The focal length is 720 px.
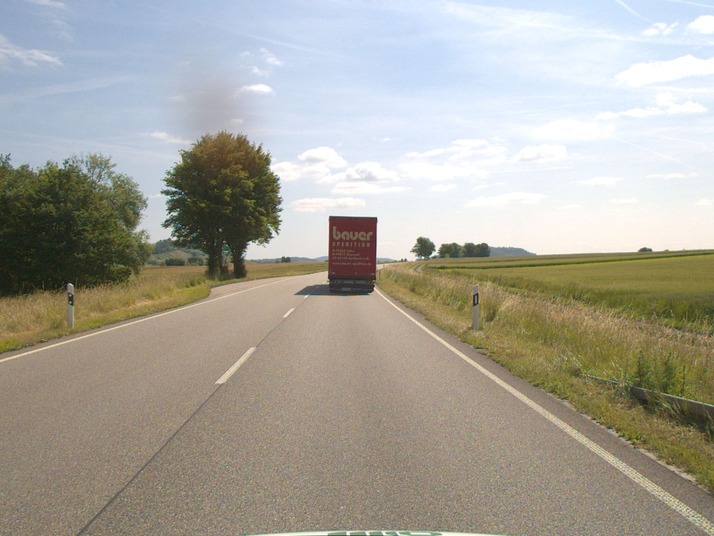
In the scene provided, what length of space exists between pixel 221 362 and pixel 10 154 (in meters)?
66.1

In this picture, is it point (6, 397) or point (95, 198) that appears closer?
point (6, 397)

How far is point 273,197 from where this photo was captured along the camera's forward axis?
222 ft

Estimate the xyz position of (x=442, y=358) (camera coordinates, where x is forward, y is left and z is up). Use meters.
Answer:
(12.34, -1.46, -1.47)

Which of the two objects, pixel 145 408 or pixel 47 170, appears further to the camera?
pixel 47 170

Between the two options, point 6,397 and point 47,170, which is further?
point 47,170

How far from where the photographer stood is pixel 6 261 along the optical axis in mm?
58401

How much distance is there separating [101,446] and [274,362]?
17.9 ft

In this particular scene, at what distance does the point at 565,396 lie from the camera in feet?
28.8

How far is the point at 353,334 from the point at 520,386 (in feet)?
23.0

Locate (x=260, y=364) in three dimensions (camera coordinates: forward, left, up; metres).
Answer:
(11.21, 1.51, -1.43)

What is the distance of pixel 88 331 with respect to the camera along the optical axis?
647 inches

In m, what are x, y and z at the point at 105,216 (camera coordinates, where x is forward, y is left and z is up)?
(60.85, 21.34, 4.16)

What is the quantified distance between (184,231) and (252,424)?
6916 centimetres

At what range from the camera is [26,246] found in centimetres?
5743

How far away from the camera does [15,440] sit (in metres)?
6.27

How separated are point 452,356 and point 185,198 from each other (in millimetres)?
52155

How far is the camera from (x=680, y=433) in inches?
251

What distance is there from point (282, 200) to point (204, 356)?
60019 millimetres

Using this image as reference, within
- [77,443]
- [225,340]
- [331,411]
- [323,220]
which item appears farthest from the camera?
[323,220]

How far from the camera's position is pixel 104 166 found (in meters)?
71.3

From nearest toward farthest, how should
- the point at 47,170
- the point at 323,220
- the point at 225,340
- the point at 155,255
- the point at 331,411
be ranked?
the point at 331,411 < the point at 225,340 < the point at 323,220 < the point at 47,170 < the point at 155,255

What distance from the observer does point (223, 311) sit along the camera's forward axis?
23.9 m
